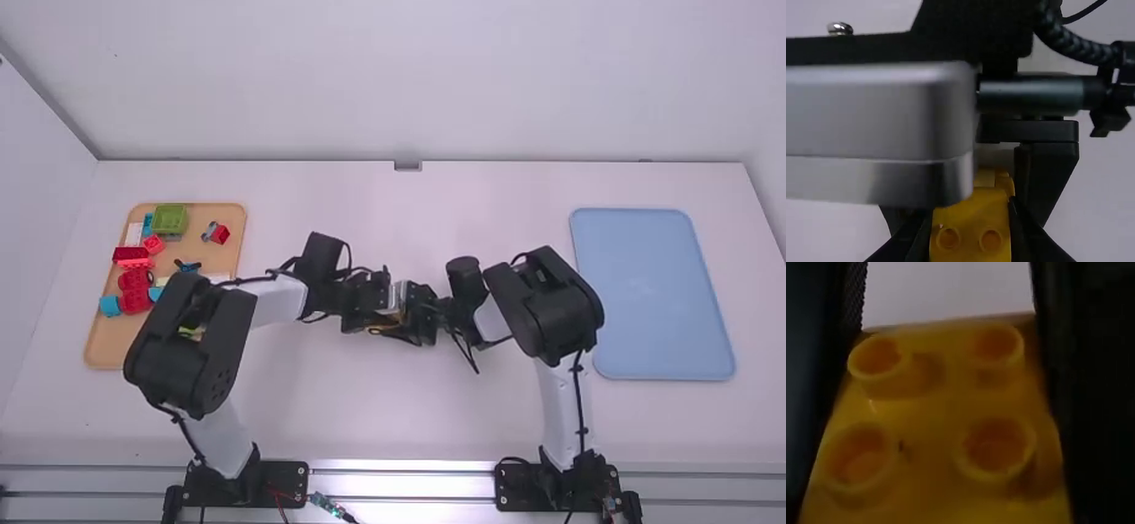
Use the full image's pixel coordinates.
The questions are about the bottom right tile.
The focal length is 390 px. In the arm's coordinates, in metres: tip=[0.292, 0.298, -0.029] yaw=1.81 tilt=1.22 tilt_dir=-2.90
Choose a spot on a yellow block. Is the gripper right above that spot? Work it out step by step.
Yellow block: at (934, 442)
Going straight down, the gripper lands at: (995, 499)
Error right in the image ≈ -0.009 m
Error up in the image ≈ -0.009 m, after correcting for the viewing angle (in raw pixels, the point is above the landing spot)
Image right, in the arm's axes = (cos(yaw), sin(yaw)) = (cos(1.81), sin(1.81)) = (-0.237, 0.972)
Image up, in the arm's axes = (-sin(yaw), cos(yaw)) = (-0.972, -0.237)
Move = error right · image right + error up · image up = -0.009 · (-0.237, 0.972) + (-0.009) · (-0.972, -0.237) = (0.011, -0.007) m
Goal = tip + move = (0.292, 0.298) + (0.011, -0.007) = (0.303, 0.291) m
Distance to move = √(0.011² + (-0.007)²) = 0.013 m
Lined up (within 0.02 m)? 0.013 < 0.02, so yes
